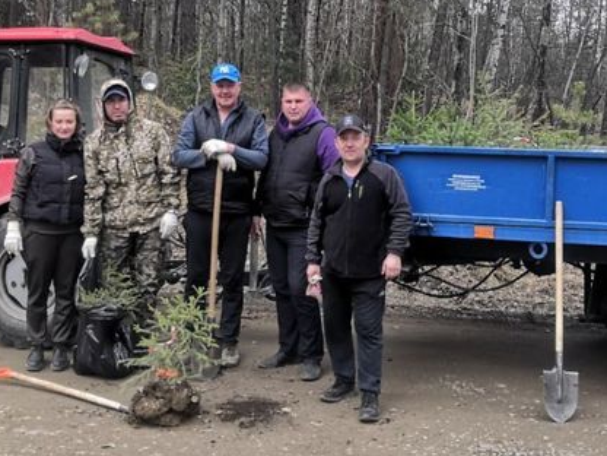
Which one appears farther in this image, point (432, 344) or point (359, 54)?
point (359, 54)

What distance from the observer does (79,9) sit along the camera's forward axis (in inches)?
498

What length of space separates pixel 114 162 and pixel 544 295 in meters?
4.50

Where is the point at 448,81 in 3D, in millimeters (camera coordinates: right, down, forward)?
(3092, -3120, 16937)

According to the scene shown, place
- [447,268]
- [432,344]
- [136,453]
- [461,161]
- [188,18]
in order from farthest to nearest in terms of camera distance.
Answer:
[188,18], [447,268], [432,344], [461,161], [136,453]

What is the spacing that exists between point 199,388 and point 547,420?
2.13m

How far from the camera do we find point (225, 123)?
540 cm

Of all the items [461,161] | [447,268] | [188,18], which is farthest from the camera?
[188,18]

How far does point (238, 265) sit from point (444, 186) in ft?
4.95

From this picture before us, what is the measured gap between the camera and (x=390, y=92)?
12.5m

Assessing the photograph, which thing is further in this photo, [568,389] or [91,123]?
[91,123]

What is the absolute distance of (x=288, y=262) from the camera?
552 cm

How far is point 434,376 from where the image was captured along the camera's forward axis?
222 inches

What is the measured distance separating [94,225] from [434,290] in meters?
3.83

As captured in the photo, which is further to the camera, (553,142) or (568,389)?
(553,142)

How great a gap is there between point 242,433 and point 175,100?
32.3ft

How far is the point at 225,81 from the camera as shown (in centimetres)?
532

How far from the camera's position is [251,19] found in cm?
1734

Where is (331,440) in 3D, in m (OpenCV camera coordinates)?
(0.16, 1.12, 4.46)

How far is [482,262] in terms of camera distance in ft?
18.8

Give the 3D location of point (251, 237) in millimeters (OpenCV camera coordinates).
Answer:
(-384, 64, 6101)

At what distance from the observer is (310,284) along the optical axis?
4972 millimetres

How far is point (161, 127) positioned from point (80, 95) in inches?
32.7
